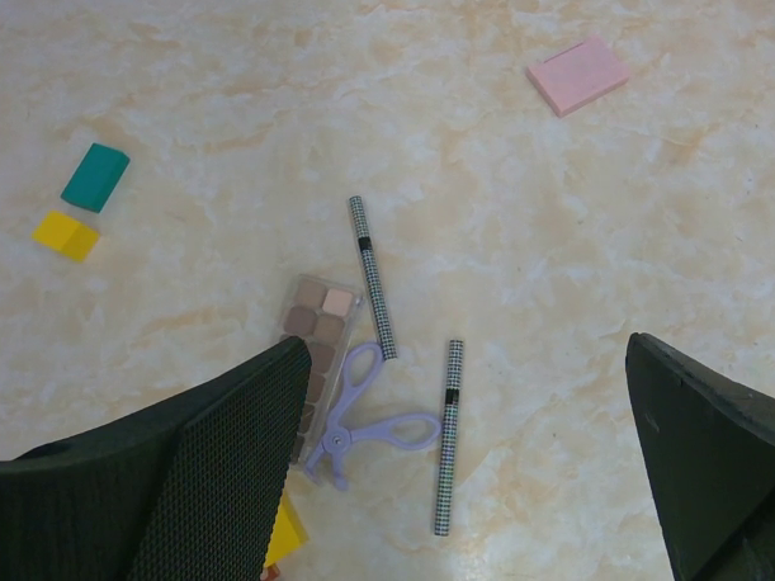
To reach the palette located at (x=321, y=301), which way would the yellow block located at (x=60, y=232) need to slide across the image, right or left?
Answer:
Right.
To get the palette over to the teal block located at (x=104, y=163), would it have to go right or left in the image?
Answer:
Left.
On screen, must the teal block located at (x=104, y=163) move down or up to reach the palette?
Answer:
Down.
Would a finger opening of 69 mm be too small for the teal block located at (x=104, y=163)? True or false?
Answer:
False.
